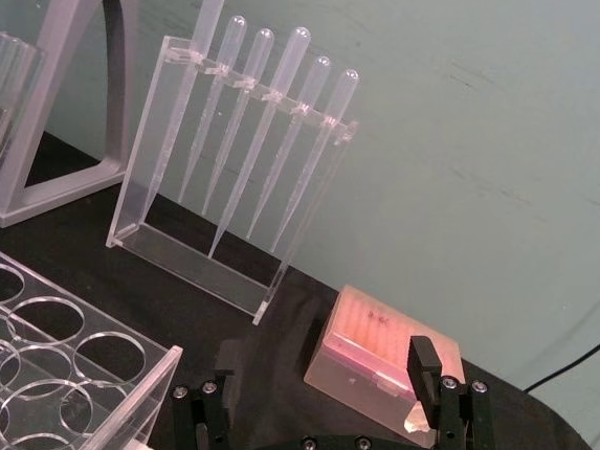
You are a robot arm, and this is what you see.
1. Check whether the spot at <141, 439> lies at a greater depth than the spot at <582, 96>. Return a boolean.
false
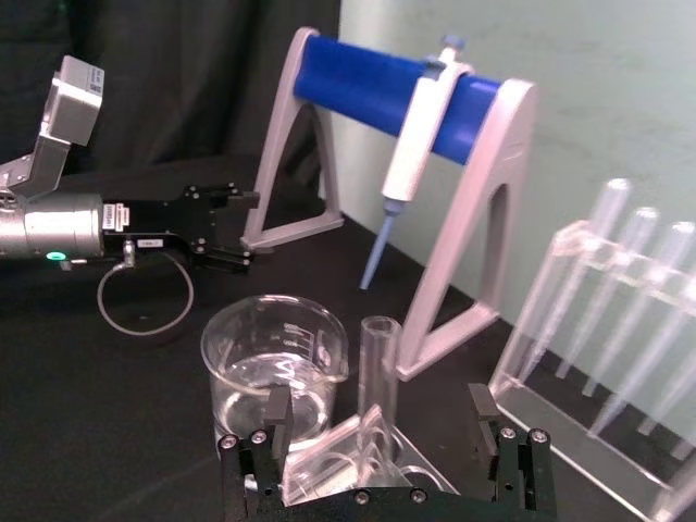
2. Check whether the spot at <541, 60> lies at a greater depth than the spot at <674, 79>. Return a boolean.
true
